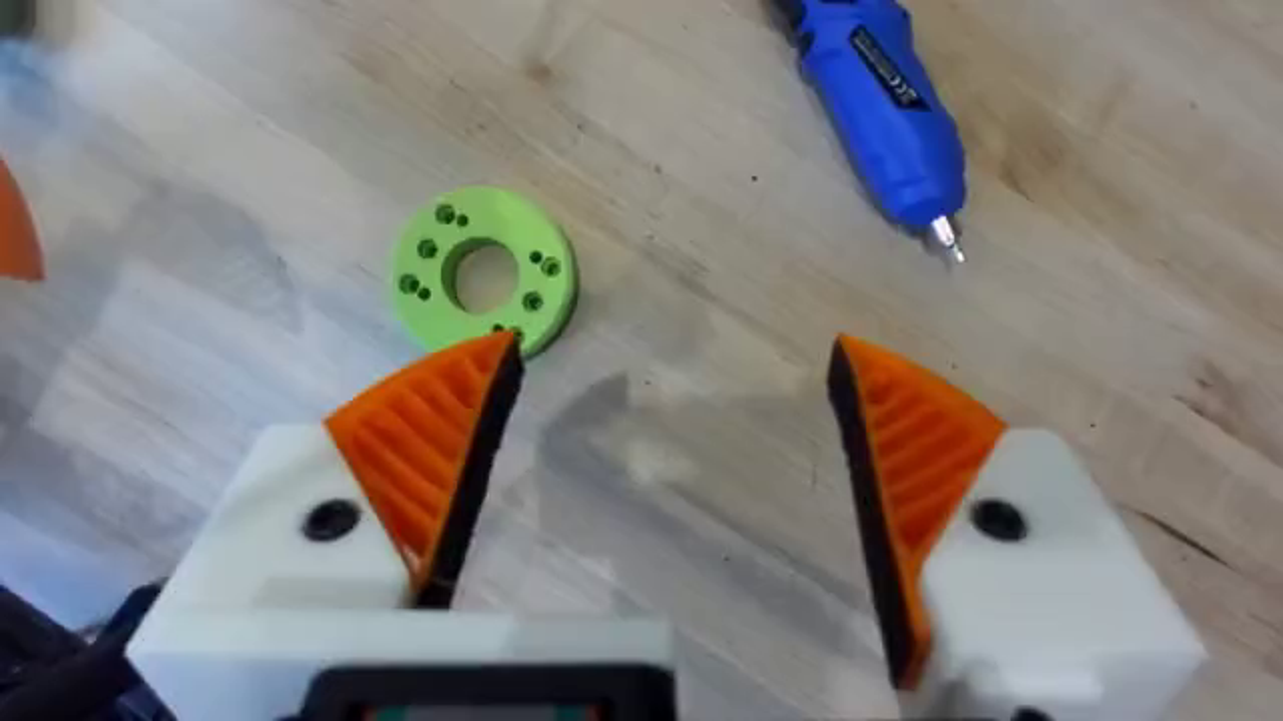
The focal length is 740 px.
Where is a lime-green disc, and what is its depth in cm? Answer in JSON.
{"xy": [482, 279], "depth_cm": 37.1}
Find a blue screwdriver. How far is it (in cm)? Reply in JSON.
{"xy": [881, 91], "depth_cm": 34.3}
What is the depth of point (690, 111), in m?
0.38
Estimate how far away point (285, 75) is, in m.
0.38
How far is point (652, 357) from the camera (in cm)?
37.4
